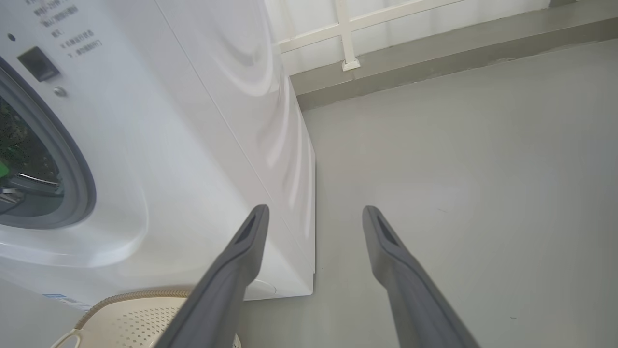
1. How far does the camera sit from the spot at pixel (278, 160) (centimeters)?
39.5 cm
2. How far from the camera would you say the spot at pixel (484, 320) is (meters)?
0.364 m
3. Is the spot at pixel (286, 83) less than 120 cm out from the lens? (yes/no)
yes
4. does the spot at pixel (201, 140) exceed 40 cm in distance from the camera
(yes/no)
no
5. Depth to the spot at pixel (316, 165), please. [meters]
0.750 m
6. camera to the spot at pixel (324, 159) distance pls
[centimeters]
76.2 cm
